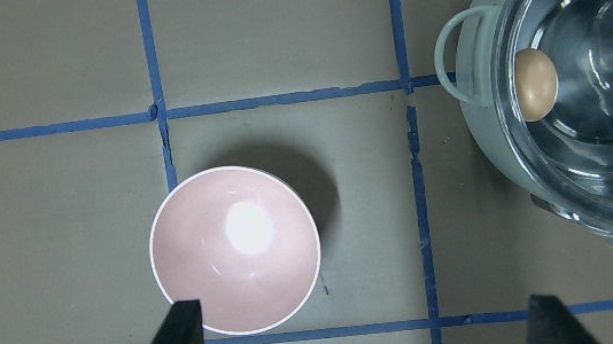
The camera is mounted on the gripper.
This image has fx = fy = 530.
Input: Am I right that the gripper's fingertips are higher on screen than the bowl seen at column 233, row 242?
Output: No.
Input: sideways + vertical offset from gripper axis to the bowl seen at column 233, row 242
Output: You'd move 10 cm left and 10 cm down.
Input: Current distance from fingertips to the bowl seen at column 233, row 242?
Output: Around 38 cm, I'd say.
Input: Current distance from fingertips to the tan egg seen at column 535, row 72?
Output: Around 32 cm, I'd say.
